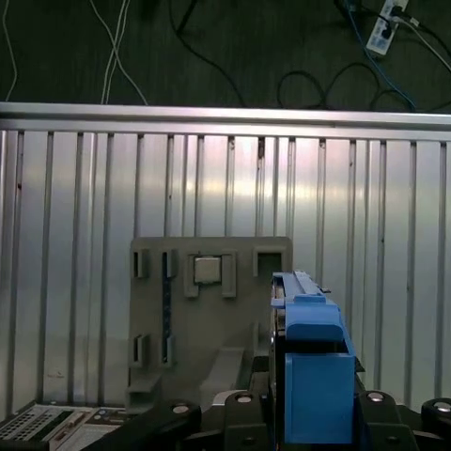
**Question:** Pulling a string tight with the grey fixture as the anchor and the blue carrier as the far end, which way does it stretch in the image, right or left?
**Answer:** right

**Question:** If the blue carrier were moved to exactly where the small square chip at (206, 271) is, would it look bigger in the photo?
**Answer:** no

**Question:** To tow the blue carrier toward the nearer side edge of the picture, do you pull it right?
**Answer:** yes

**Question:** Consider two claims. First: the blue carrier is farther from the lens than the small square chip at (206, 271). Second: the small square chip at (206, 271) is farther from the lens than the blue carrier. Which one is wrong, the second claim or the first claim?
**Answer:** the first claim

